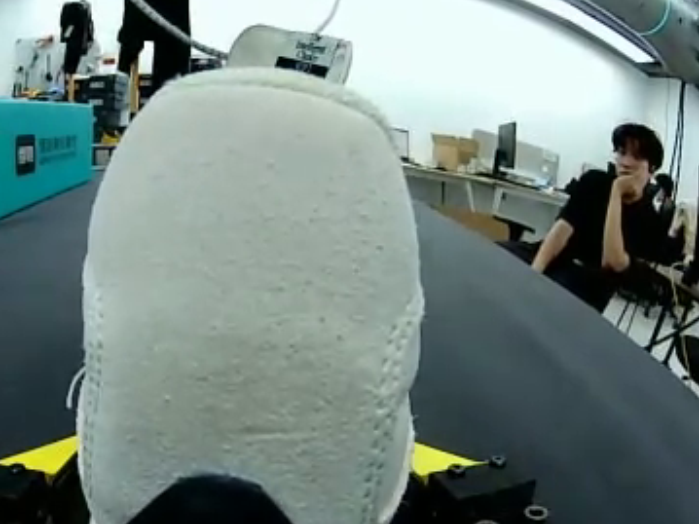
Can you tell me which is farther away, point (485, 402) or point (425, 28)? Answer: point (425, 28)
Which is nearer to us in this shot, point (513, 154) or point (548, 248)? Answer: point (548, 248)
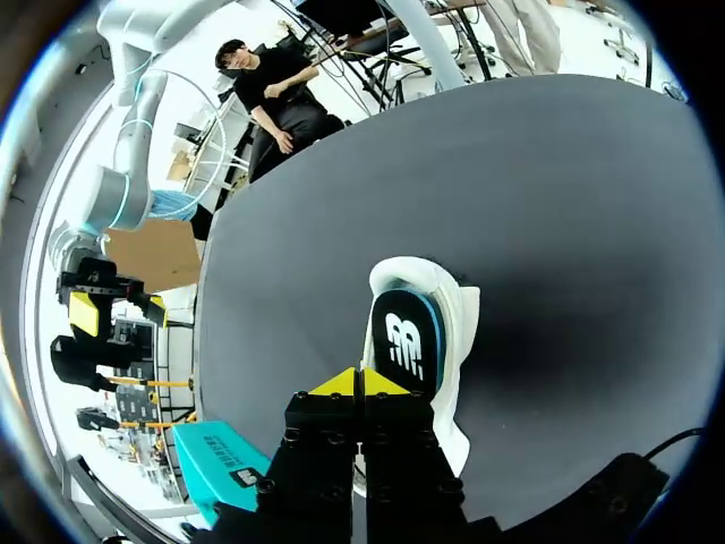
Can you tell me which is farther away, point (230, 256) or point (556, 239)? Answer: point (230, 256)
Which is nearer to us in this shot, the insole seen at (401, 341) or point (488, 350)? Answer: the insole seen at (401, 341)
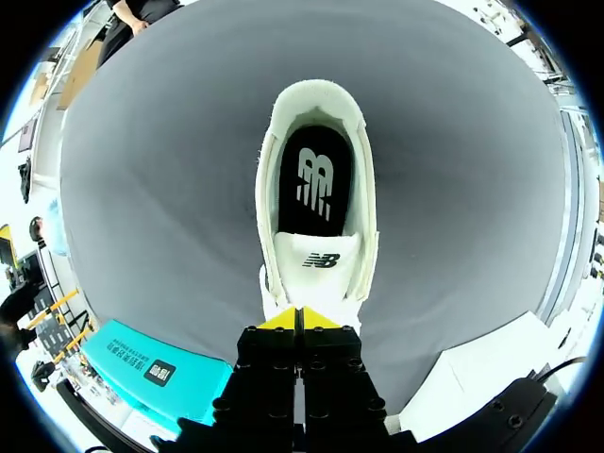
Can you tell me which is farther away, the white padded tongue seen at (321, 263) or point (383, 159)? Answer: point (383, 159)
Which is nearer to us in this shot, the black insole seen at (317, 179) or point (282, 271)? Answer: point (282, 271)
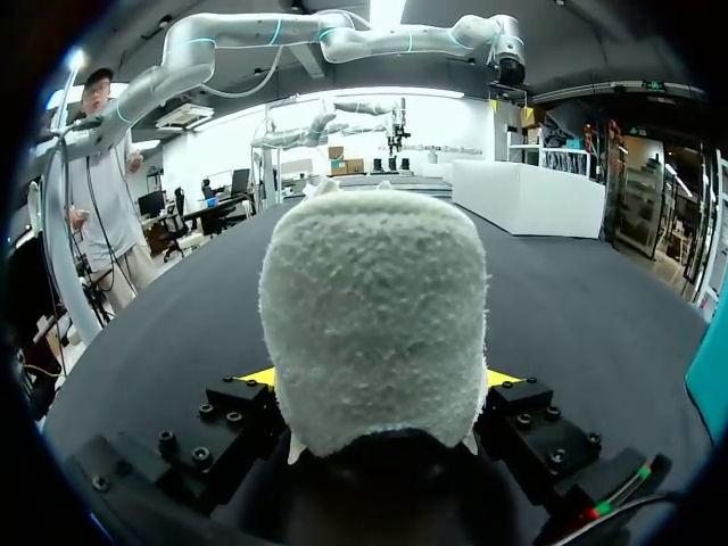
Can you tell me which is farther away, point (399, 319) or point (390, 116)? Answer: point (390, 116)
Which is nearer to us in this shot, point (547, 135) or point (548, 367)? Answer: point (548, 367)
